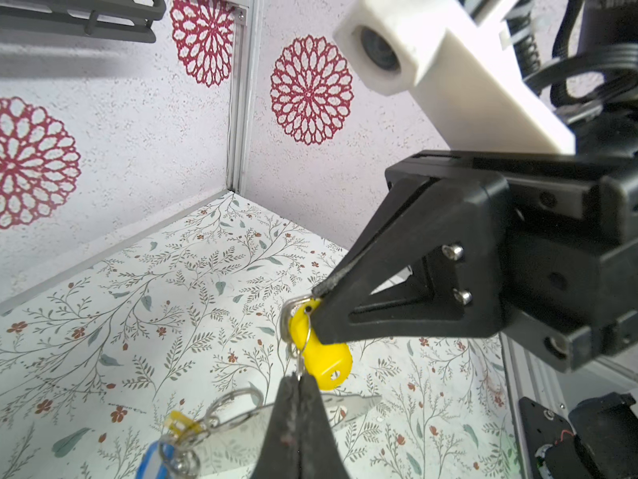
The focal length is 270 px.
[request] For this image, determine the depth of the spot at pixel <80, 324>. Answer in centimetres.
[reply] 36.0 cm
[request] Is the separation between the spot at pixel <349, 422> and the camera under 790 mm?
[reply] yes
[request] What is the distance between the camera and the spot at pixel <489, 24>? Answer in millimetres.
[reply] 87 mm
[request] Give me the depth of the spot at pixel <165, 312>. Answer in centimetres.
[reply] 41.1 cm
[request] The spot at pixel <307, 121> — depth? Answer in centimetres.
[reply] 64.4 cm
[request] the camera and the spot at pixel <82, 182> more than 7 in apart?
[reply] yes
